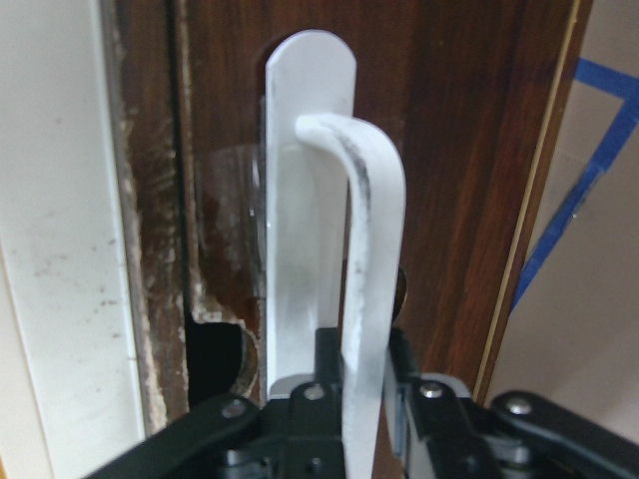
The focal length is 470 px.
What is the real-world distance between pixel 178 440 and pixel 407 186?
0.397ft

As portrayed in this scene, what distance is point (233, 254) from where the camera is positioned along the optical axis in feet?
0.45

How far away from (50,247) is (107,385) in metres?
0.05

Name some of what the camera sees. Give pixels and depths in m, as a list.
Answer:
- white handle (373,200): 0.115 m

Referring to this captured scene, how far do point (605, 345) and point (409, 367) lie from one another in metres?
0.16

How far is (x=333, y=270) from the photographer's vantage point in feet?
0.49

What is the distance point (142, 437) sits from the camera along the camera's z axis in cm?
15.2

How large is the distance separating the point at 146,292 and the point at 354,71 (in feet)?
0.28

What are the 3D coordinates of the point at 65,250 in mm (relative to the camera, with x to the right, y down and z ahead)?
(-66, 3, 117)

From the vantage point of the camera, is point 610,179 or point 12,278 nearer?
point 12,278

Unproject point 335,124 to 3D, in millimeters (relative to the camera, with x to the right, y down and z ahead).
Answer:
(2, -30, 121)

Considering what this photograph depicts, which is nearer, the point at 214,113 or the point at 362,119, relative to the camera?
the point at 214,113

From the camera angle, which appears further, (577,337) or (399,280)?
(577,337)

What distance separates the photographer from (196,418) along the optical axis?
3.94 inches

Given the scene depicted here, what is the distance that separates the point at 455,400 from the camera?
0.10 meters

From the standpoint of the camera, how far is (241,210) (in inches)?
5.22

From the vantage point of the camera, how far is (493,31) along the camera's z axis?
0.581ft

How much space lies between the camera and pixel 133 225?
0.12 meters
